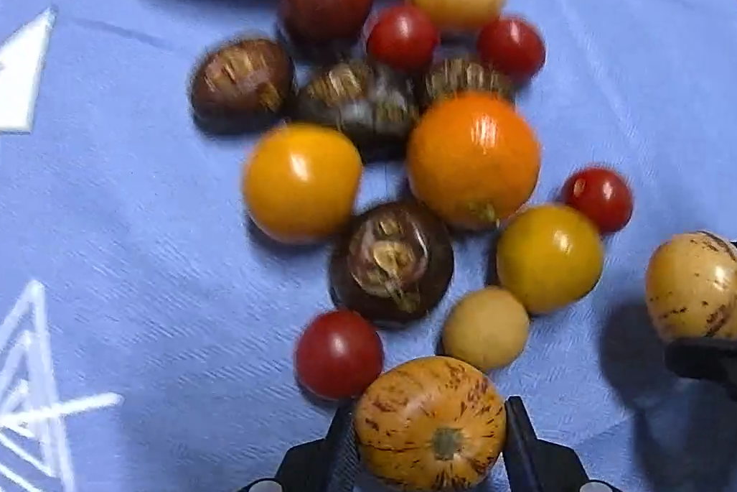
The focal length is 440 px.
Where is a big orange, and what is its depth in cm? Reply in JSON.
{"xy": [472, 159], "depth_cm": 12.8}
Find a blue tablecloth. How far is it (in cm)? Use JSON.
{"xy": [72, 253], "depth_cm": 12.1}
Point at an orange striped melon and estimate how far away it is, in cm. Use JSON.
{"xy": [430, 424], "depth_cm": 10.2}
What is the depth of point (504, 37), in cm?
16.2
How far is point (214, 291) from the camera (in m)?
0.135
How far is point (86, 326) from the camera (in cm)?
11.9
